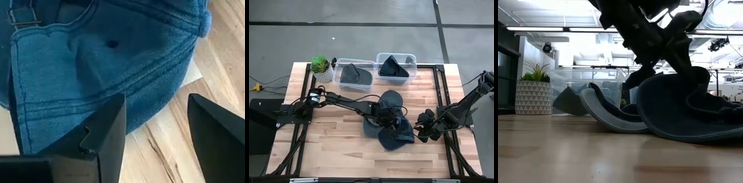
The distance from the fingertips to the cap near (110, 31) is 79 mm.
